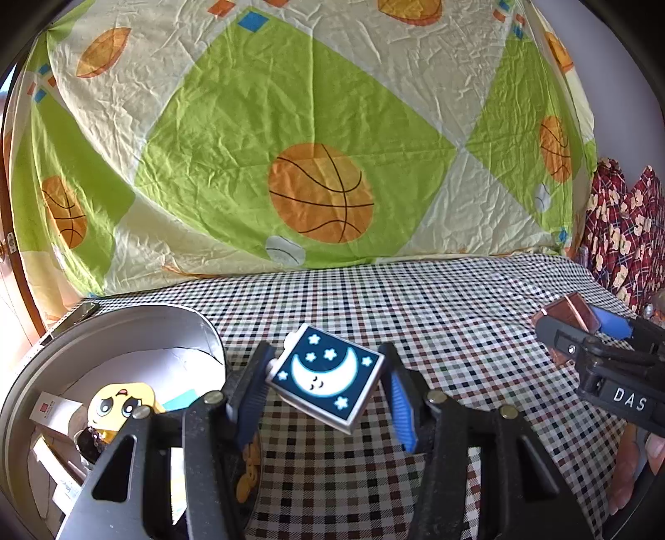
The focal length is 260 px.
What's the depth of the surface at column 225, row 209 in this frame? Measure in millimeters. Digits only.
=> 353
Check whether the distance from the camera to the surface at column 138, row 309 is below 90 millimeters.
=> no
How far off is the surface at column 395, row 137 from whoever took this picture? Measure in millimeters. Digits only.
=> 325
